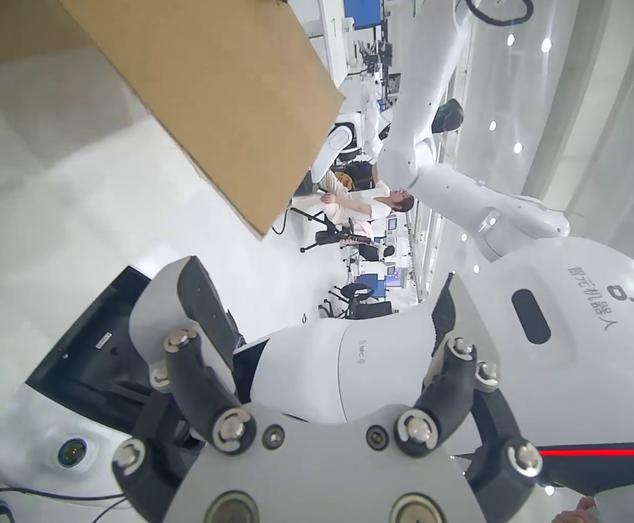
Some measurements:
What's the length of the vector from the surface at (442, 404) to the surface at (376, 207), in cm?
~222.9 cm
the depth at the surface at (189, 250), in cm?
I'd say 120.6 cm.
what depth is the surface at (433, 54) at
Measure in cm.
The camera is 34.3 cm from the surface at (433, 54).
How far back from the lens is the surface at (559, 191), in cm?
It's 388.2 cm away.
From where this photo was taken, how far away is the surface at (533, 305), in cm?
24.8 cm.
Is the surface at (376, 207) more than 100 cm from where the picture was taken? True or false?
true
